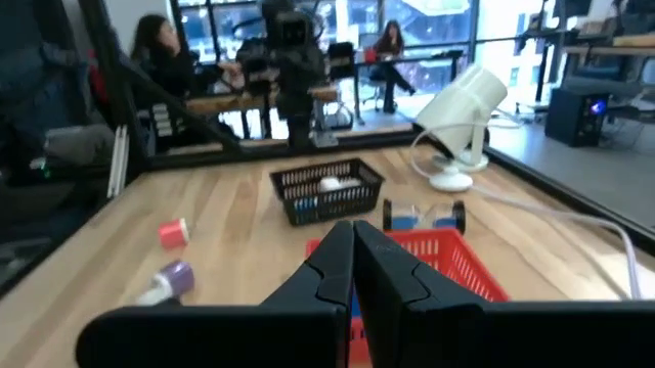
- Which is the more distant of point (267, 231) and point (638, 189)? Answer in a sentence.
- In terms of distance to the camera, between point (267, 231) and point (638, 189) the larger belongs to point (638, 189).
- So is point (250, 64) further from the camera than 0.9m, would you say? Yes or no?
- no
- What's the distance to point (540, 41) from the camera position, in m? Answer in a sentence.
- The depth of point (540, 41) is 3.49m.
